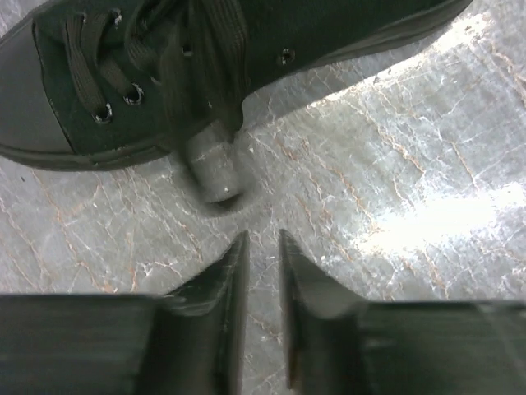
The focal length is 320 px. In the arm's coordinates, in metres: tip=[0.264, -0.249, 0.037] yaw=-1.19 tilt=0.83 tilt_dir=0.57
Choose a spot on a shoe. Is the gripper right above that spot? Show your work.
Shoe: pixel (110, 84)
Where the gripper would land: (275, 229)
Offset right in the picture ≈ -0.060 m
Offset up in the picture ≈ 0.068 m
Picture right, in the arm's axes = (cos(yaw), sin(yaw)) = (cos(-1.19), sin(-1.19)) = (0.372, -0.928)
Picture up, in the arm's axes = (-sin(yaw), cos(yaw)) = (0.928, 0.372)
Move = offset right × picture right + offset up × picture up = -0.060 × (0.372, -0.928) + 0.068 × (0.928, 0.372) = (0.041, 0.081) m
New position = tip + move = (0.264, -0.249) + (0.041, 0.081) = (0.305, -0.168) m
Distance to move = √(0.041² + 0.081²) = 0.091 m
Lined up (within 0.02 m)? 0.091 ≥ 0.02, so no
